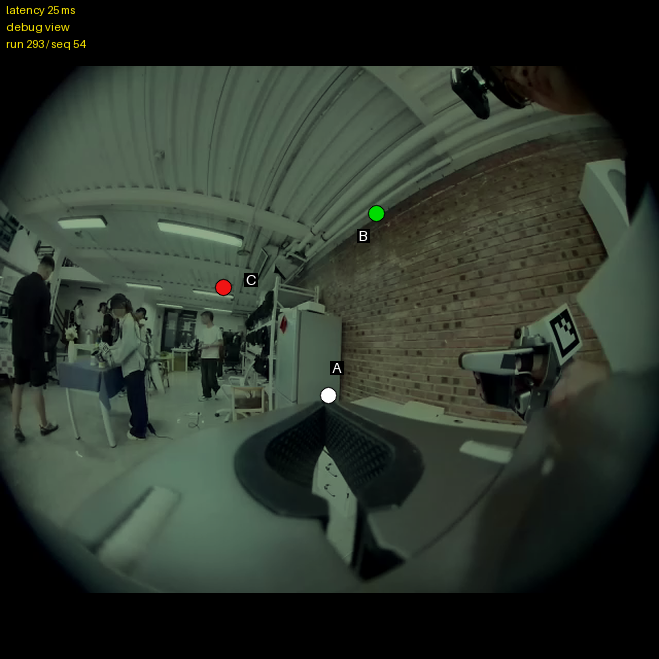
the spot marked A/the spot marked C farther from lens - the spot marked C
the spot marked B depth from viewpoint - 1.45 meters
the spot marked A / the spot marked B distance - 2.03 meters
